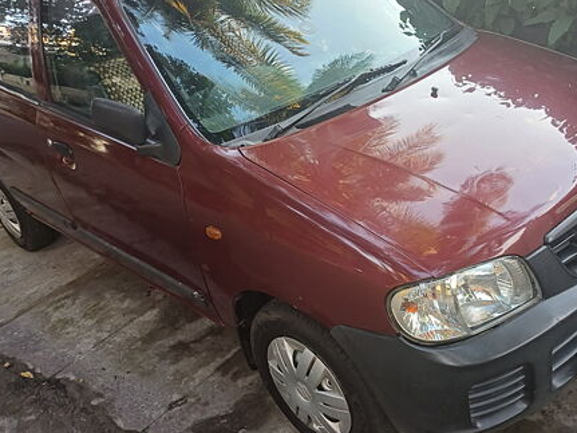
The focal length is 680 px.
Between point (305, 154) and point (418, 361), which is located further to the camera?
point (305, 154)

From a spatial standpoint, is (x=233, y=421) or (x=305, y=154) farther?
(x=233, y=421)

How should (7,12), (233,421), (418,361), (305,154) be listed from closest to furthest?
(418,361) → (305,154) → (233,421) → (7,12)

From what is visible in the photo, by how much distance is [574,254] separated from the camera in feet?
7.13

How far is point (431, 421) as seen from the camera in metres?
2.12

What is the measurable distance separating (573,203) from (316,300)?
893mm

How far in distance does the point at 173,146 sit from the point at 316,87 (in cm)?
63

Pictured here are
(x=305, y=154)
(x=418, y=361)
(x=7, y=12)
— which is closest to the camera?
(x=418, y=361)

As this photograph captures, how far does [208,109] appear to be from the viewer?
2.62 metres

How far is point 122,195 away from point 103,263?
154 cm

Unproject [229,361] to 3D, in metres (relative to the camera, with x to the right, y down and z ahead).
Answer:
(-0.29, 0.71, 3.30)

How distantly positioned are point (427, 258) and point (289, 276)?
51 cm

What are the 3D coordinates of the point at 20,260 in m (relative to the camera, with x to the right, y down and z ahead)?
(-1.82, 0.30, 4.67)

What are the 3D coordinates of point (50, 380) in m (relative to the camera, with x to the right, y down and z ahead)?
(-1.19, 0.82, 3.41)

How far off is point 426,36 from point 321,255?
1505 millimetres

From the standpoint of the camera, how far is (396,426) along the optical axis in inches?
87.9

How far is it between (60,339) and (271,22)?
2.05m

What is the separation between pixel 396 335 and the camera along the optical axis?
203cm

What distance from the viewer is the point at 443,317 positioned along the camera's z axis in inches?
79.1

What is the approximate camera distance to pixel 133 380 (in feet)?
10.8

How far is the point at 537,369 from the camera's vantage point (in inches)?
81.6

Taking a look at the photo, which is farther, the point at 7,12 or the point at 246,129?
the point at 7,12

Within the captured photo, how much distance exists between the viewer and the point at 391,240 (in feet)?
6.66
